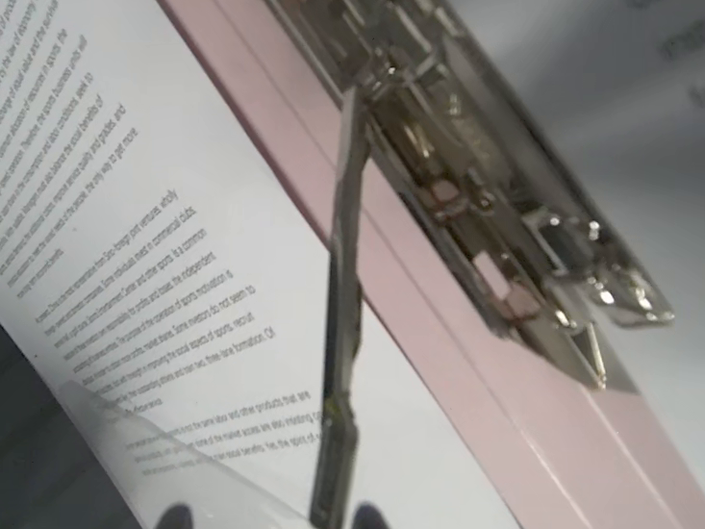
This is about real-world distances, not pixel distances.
**Question:** How far does point 452,27 sit from point 125,158? No need to be exact.
**Answer:** approximately 11 cm

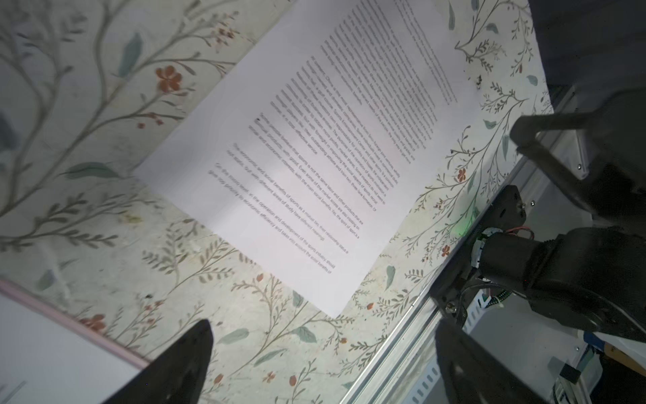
**Question:** How far does point 570,20 sit from point 419,273? No need to be exact.
**Answer:** approximately 42 cm

